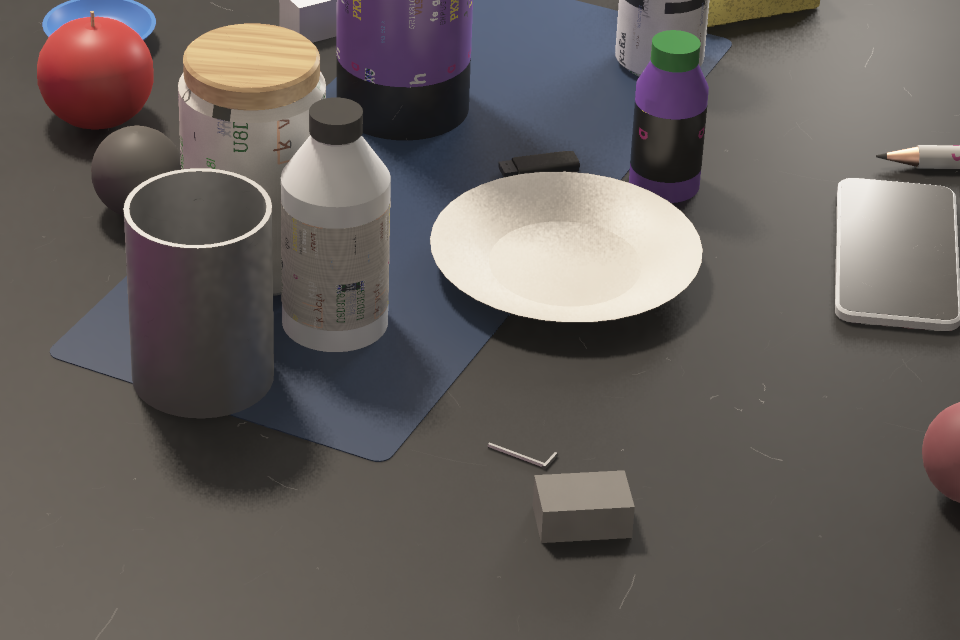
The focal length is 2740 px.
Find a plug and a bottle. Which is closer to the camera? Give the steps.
Plug: at (540, 163), depth ≈ 174.7 cm
Bottle: at (335, 234), depth ≈ 153.9 cm
Depths: 153.9 < 174.7
Closer to the camera: bottle
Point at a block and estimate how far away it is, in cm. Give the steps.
Pixel: (583, 506)
Edge pixels: (533, 509), (633, 503)
Apparent size = √((633 - 533)² + (509 - 503)²) = 100 px
Real size ≈ 5.3 cm
Distance from the camera = focal length · real size / apparent size = 2740 · 5.3 / 100 = 145.2 cm
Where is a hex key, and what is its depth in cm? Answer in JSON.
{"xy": [523, 457], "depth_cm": 150.9}
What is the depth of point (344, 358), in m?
1.582
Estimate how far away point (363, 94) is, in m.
1.770
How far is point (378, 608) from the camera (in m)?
1.405
